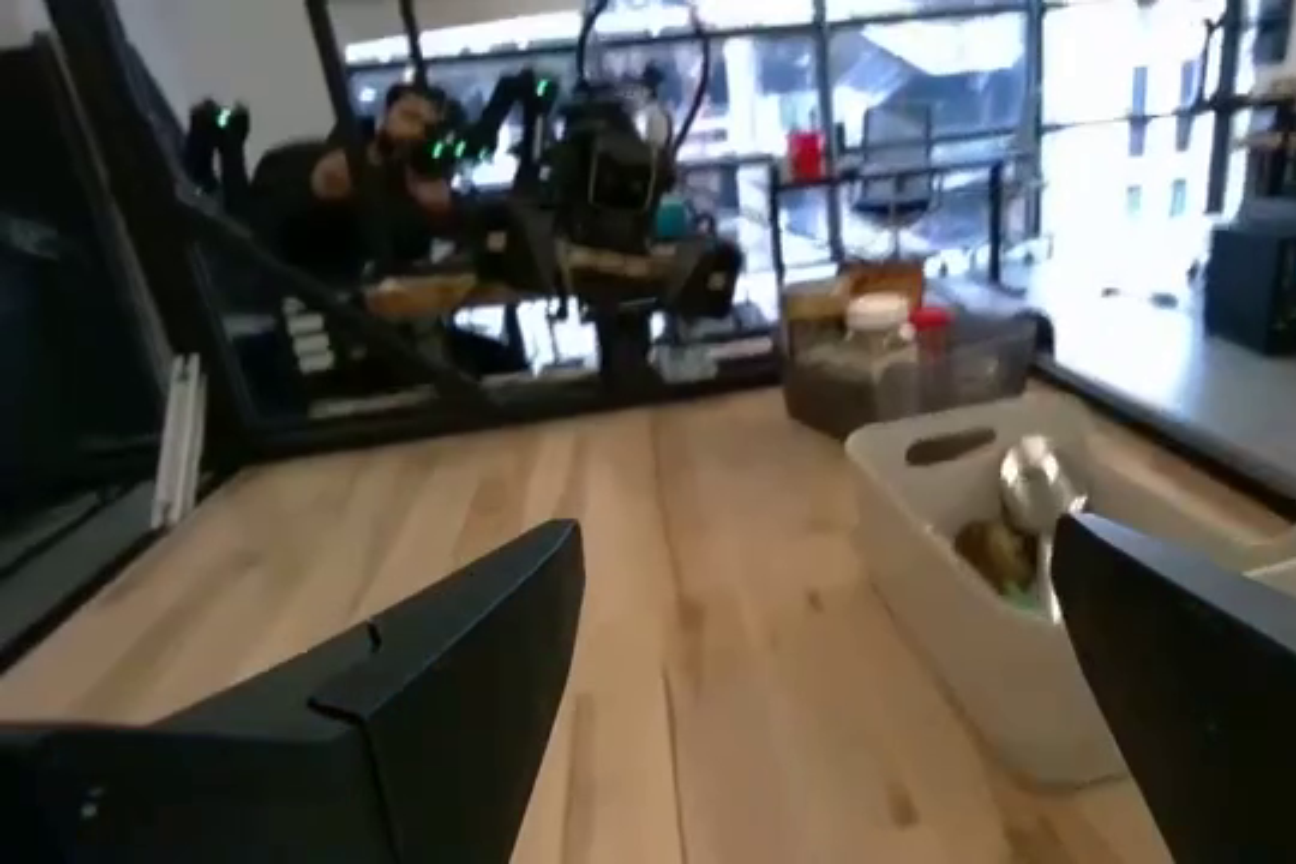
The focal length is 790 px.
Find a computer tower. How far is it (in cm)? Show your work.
Location: (1273, 262)
Edges: (1257, 350), (1277, 227)
Apparent size = sqrt((1277 - 1257)**2 + (350 - 227)**2) = 125 px
Physical size ~ 49.2 cm
Depth = focal length * physical size / apparent size = 790 * 49.2 / 125 = 310.9 cm
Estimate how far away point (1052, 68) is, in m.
4.163
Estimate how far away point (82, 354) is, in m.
2.469
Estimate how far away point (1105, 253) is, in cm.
443.5
